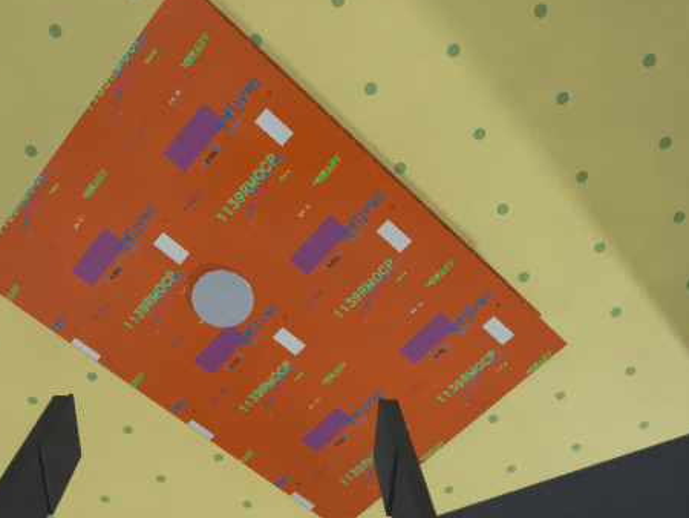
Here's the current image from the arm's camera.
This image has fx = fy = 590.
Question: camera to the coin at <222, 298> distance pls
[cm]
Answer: about 23.5cm

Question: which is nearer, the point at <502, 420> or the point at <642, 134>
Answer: the point at <642, 134>

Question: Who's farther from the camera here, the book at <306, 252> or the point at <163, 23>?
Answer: the book at <306, 252>

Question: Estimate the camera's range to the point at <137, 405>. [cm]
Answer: about 28.5cm

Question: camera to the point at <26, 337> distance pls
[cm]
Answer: about 26.8cm

